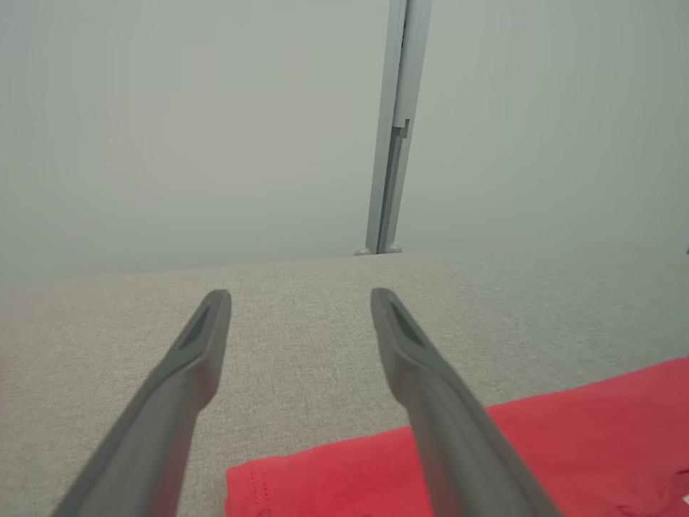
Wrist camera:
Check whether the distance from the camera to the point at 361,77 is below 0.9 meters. yes
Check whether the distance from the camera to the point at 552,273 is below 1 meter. yes
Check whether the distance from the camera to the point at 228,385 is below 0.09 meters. no
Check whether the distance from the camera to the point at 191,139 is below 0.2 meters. no
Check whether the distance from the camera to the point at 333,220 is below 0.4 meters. no
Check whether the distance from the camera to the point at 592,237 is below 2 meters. yes
